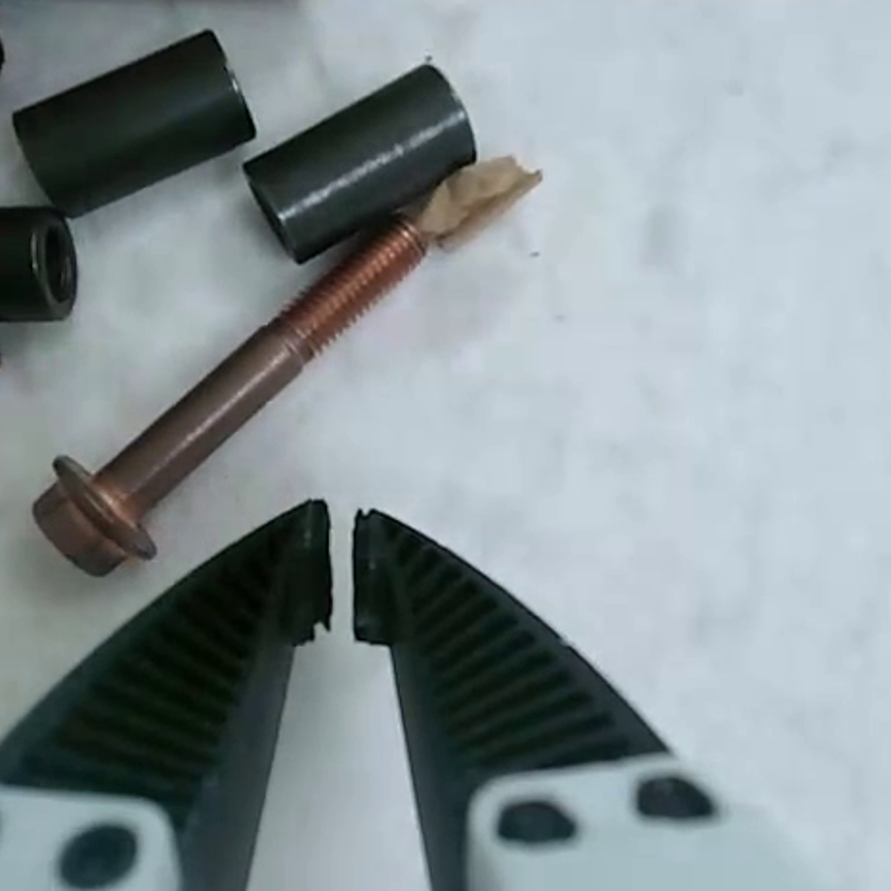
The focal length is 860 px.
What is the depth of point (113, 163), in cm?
13.8
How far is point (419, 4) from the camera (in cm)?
15.9
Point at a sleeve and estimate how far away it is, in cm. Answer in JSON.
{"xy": [360, 161], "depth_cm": 13.6}
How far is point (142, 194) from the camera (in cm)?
15.3
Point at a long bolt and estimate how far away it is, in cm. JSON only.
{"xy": [238, 383], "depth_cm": 13.7}
